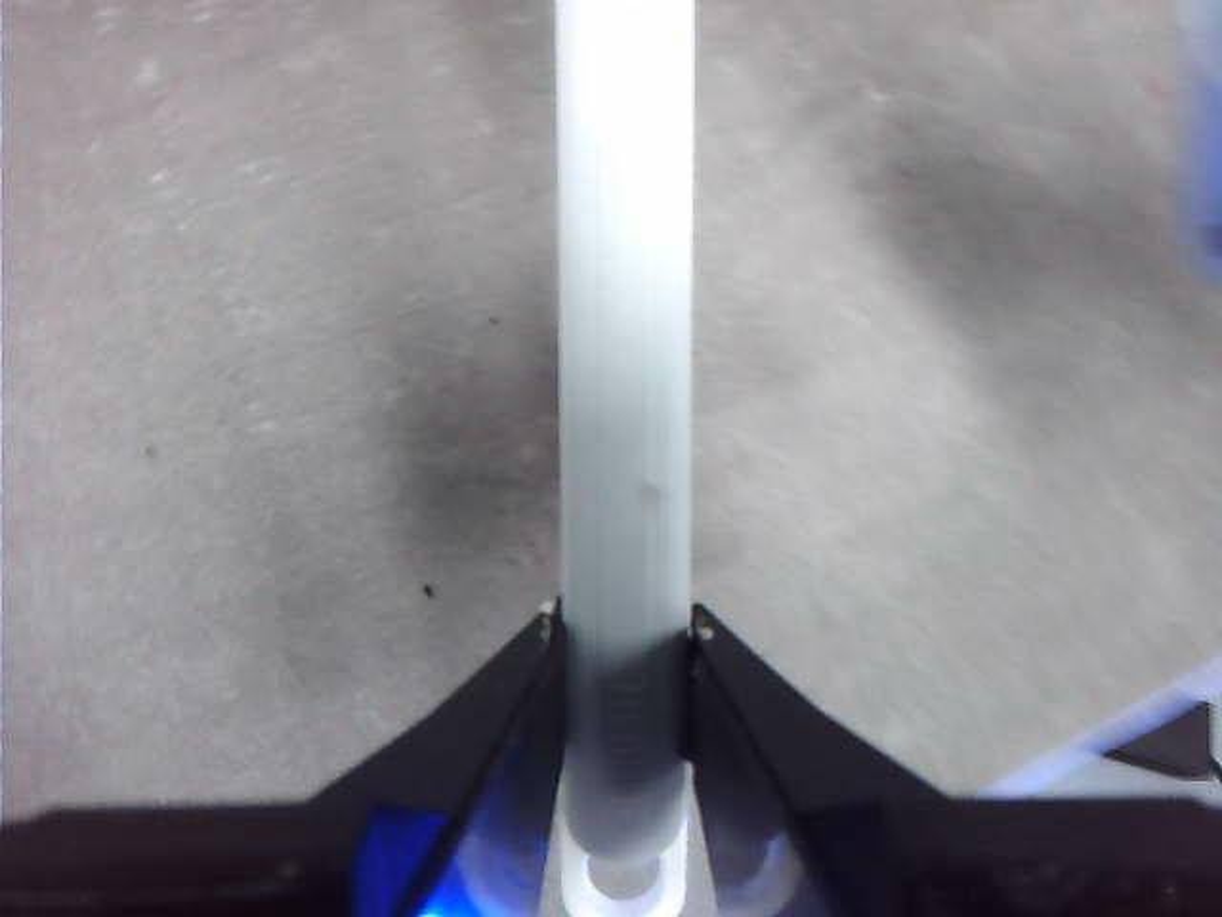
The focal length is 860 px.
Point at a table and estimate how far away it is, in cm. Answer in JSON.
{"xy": [231, 344], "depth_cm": 36.1}
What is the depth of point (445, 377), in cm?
36.4
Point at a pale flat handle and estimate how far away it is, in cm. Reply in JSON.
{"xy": [625, 383], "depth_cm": 11.0}
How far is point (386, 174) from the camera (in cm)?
39.9
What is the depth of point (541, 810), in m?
0.110
